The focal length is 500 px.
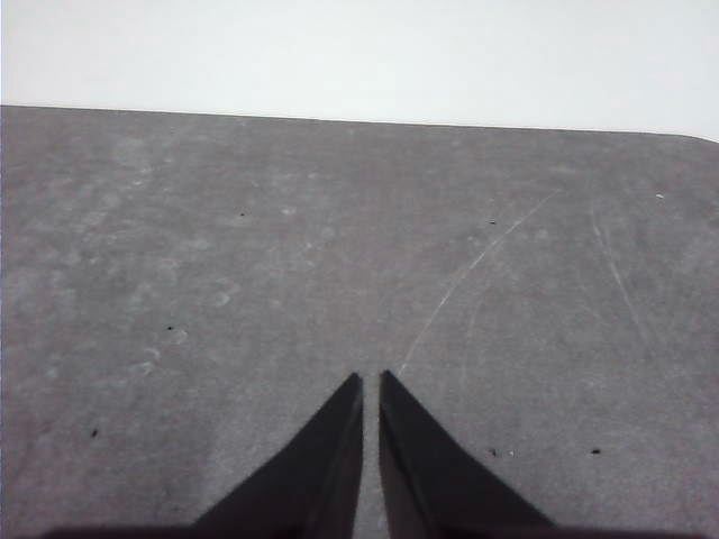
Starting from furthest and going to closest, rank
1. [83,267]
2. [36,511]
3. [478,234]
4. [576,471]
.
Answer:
[478,234]
[83,267]
[576,471]
[36,511]

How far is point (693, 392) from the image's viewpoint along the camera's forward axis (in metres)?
0.30

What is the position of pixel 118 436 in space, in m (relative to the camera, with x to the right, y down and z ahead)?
(-0.123, 0.083, 0.250)

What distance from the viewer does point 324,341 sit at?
0.32 meters

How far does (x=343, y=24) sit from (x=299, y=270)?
0.39 metres

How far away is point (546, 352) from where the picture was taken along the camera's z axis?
12.67 inches

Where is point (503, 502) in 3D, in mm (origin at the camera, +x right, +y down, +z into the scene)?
(19, 33, 71)

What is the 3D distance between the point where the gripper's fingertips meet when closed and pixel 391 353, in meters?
0.19

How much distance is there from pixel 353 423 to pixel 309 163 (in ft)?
1.61

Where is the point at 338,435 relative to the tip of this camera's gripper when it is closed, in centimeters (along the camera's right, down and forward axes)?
(-0.6, 0.0, -3.3)

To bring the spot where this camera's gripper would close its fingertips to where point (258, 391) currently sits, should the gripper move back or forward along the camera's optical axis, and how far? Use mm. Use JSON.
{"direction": "forward", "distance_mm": 156}

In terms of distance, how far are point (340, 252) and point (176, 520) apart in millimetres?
234

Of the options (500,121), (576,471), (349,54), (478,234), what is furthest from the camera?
(500,121)

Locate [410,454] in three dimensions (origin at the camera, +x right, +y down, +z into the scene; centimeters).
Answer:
(0.7, 3.1, 8.3)

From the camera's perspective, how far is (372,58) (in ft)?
2.14

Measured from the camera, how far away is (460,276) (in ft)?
1.28

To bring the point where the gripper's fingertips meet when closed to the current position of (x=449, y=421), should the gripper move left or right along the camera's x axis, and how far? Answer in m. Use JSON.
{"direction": "right", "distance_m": 0.042}

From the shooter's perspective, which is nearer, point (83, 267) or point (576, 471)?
point (576, 471)

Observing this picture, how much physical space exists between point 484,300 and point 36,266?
322 mm

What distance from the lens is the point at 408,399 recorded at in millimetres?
106

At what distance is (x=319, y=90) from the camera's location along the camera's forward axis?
0.67m

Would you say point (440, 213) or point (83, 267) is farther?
point (440, 213)

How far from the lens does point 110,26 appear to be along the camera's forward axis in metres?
0.62

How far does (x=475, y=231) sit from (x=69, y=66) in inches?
22.20

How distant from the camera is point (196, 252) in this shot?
0.40m

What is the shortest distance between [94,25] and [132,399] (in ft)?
1.81

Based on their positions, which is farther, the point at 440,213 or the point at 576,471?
the point at 440,213
